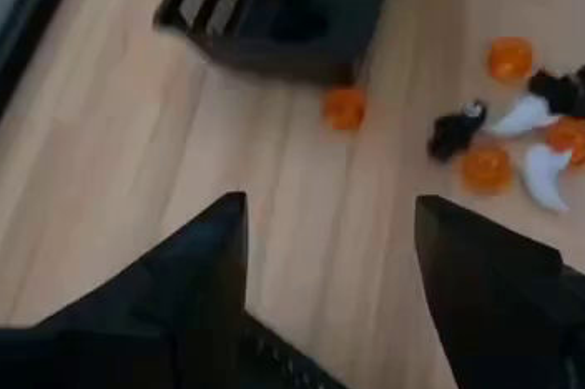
What width must the gripper clear to close on the orange faceted pumpkin located at (512, 50), in inches? Just the number. 0.8
Work out how far the orange faceted pumpkin located at (512, 50) is from the camera's viewpoint. Report lengths in inches. Just the number. 11.0
